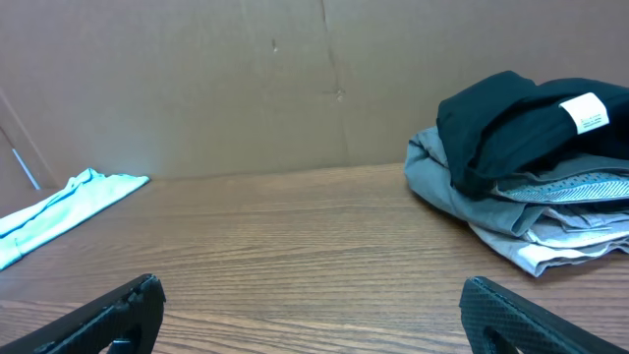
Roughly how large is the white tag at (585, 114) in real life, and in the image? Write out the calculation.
Actual span ~ 3.2 cm
Edges: (579, 97), (591, 129)
Span in pixels = sqrt((591 - 579)**2 + (129 - 97)**2) = 34 px
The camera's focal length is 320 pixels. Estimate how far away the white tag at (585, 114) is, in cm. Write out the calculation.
Depth = focal length * actual span / span in pixels = 320 * 3.2 / 34 = 30.1 cm
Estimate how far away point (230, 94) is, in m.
0.640
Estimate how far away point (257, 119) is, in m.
0.650
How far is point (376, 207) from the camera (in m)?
0.487
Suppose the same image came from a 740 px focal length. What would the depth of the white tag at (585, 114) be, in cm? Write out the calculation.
Depth = focal length * actual span / span in pixels = 740 * 3.2 / 34 = 69.6 cm
